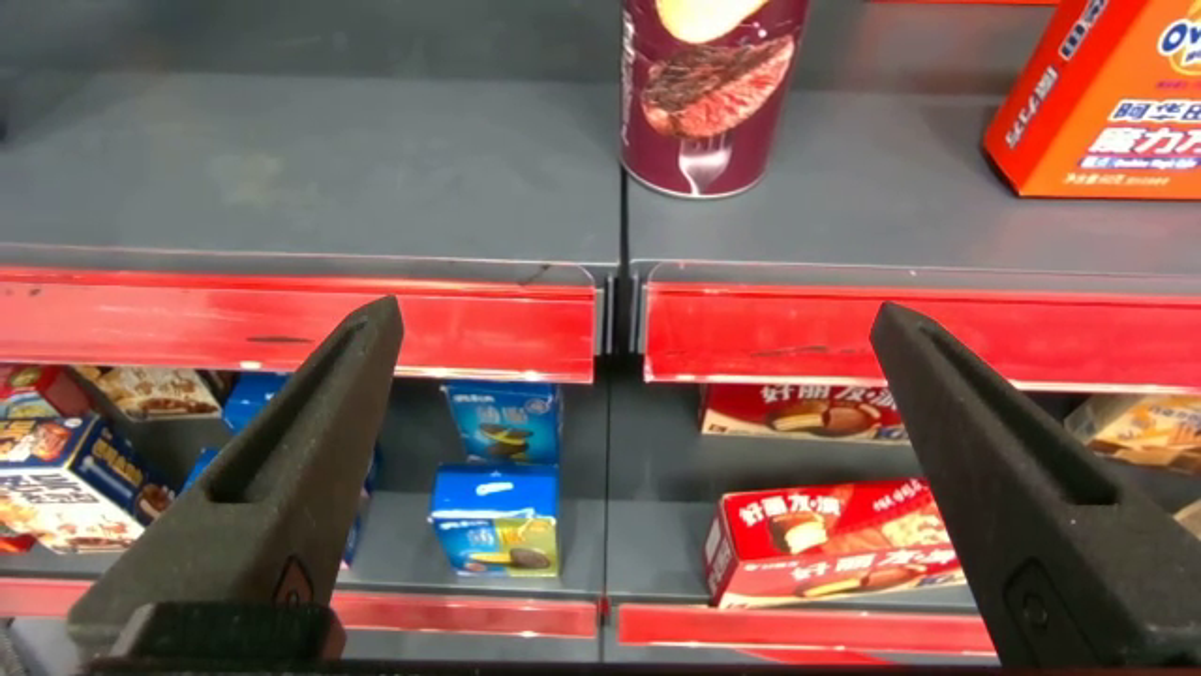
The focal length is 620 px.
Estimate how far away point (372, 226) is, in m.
0.253
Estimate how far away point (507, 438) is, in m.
0.556
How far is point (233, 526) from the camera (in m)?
0.072
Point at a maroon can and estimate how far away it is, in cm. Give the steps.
Location: (710, 94)
Endpoints: (622, 98), (781, 98)
Size in pixels = 781 − 622 = 159 px
Real size ≈ 6.1 cm
Depth = focal length × real size / size in pixels = 620 × 6.1 / 159 = 23.8 cm
